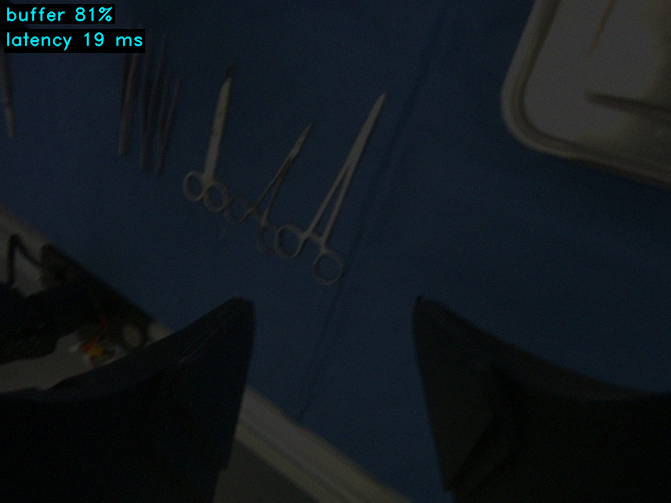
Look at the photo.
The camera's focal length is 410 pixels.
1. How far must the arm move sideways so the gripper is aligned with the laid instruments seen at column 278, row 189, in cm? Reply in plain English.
It's 4.4 cm left.
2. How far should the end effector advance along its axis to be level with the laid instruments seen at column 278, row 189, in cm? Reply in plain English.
Something like 18.8 cm.
